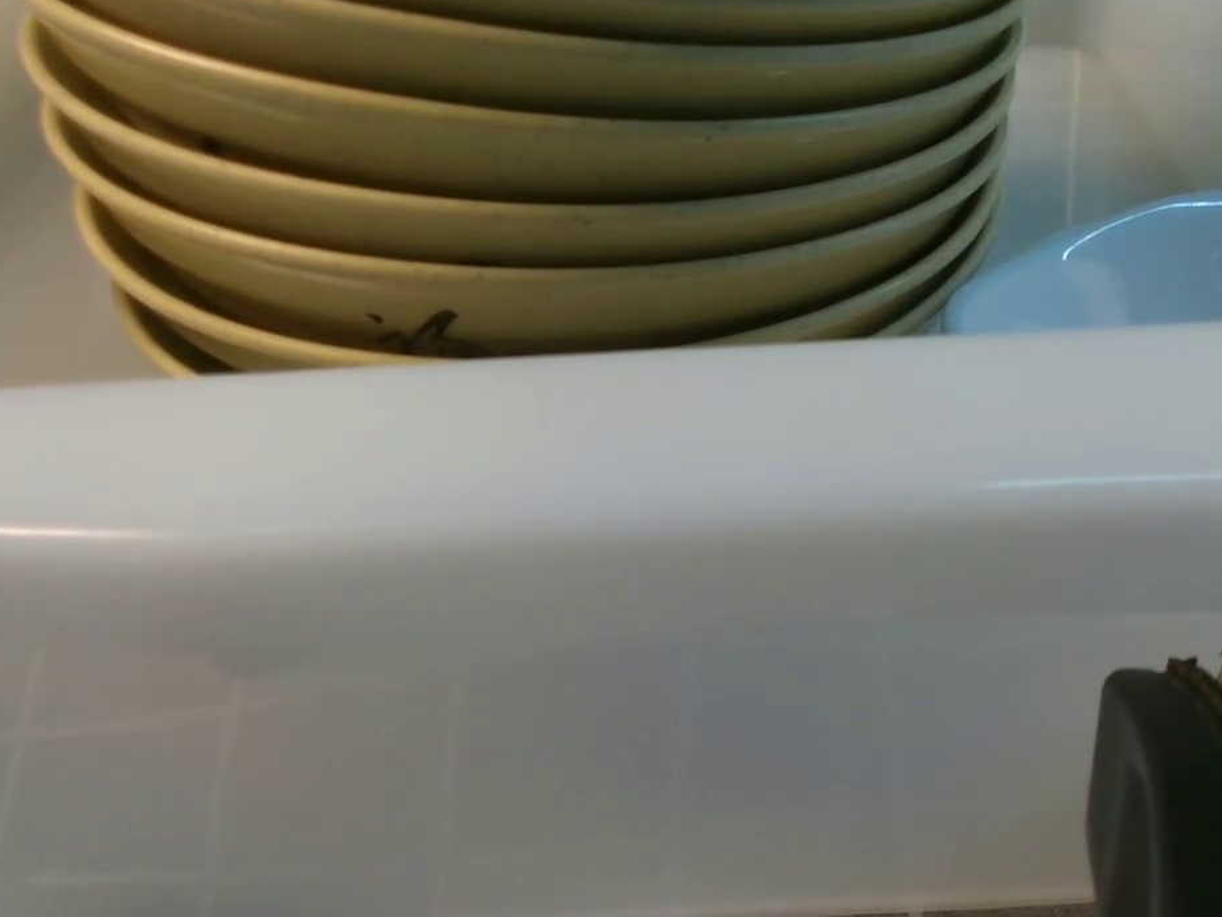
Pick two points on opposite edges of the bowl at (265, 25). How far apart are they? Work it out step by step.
True span ≈ 15.3 cm
Opposite edges: (151, 37), (993, 50)
Apparent span = √((993 - 151)² + (50 - 37)²) = 842 px
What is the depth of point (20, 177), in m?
0.280
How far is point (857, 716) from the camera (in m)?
0.153
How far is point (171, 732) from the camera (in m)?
0.149
